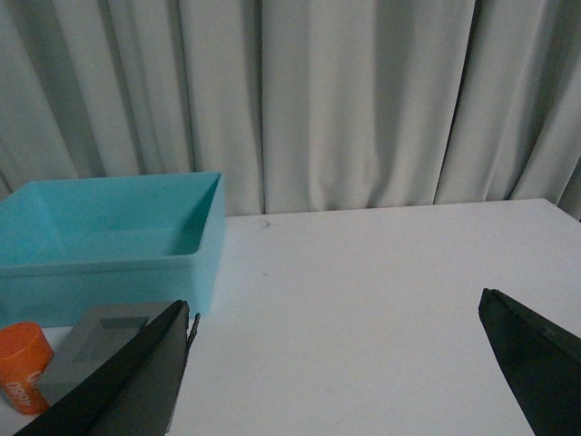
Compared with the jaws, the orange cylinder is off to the left.
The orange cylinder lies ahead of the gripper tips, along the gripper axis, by 143 mm.
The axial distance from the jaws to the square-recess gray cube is 181 mm.
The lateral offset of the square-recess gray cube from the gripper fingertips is 194 mm to the left.
